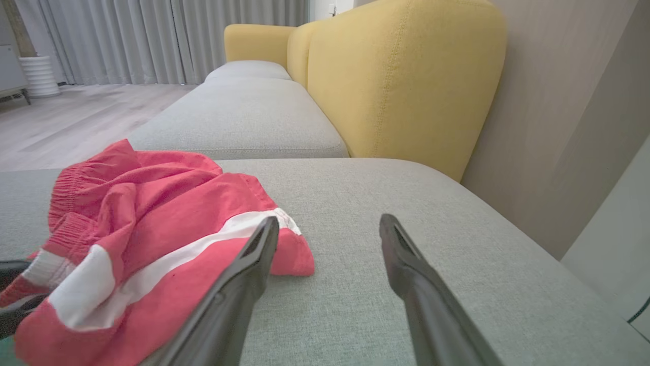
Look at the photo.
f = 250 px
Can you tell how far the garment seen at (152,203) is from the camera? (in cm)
approximately 21.6cm
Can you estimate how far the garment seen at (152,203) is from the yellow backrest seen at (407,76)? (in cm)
approximately 52.4cm
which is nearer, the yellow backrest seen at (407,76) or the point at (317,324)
the point at (317,324)
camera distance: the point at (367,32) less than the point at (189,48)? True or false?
true
